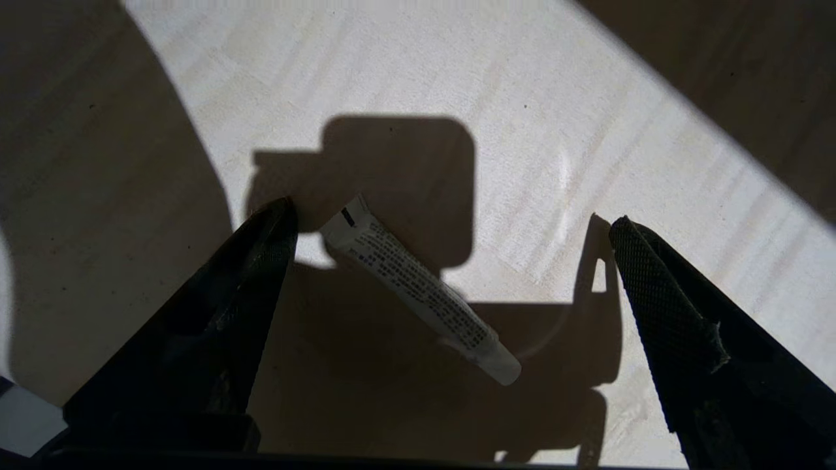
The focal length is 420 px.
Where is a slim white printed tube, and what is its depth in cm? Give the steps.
Position in the image: (355, 234)
Edges: (338, 213), (506, 384)
Size in pixels = sqrt((506 - 338)^2 + (384 - 213)^2) = 240 px
Real size ≈ 8.0 cm
Distance from the camera = focal length * real size / size in pixels = 420 * 8.0 / 240 = 14.0 cm
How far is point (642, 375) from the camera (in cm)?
14.6
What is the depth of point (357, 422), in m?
0.138
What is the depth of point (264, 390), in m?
0.134
